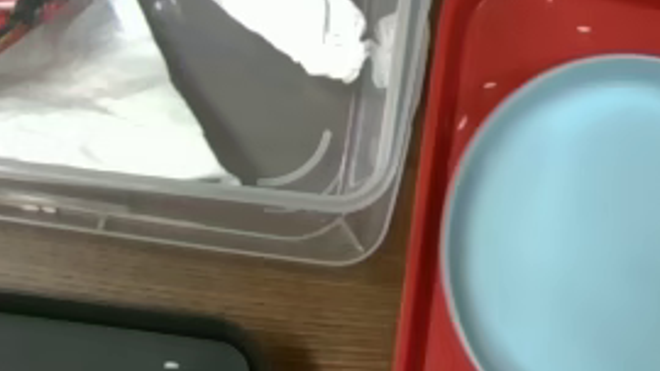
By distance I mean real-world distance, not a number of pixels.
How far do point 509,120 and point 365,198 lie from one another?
119 millimetres

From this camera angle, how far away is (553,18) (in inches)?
14.70

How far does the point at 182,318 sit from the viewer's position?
1.123 feet

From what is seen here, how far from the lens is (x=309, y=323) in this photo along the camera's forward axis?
350 mm

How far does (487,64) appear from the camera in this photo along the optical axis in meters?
0.368

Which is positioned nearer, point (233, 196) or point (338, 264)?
point (233, 196)

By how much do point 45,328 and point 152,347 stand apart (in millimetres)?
42

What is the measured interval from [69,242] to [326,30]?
13.6 centimetres

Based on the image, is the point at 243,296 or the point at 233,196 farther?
the point at 243,296

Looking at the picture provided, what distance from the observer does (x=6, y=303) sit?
13.54 inches

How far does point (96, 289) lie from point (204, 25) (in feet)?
0.392

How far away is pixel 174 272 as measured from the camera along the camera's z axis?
35.1 centimetres

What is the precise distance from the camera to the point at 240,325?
34.9 cm

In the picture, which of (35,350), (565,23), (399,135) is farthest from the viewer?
(565,23)

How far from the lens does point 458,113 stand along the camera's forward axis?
36.4cm

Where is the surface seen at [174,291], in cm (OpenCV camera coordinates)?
(-6.2, 4.5, 35.0)

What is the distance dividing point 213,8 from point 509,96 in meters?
0.134

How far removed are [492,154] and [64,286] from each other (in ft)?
0.613

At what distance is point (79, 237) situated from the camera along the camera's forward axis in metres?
0.352

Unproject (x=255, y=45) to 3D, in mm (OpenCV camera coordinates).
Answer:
(-30, -61, 362)

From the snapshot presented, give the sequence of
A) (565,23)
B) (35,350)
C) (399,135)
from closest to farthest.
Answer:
(399,135) → (35,350) → (565,23)

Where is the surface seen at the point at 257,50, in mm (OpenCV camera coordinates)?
(-29, -59, 362)

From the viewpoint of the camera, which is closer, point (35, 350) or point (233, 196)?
point (233, 196)
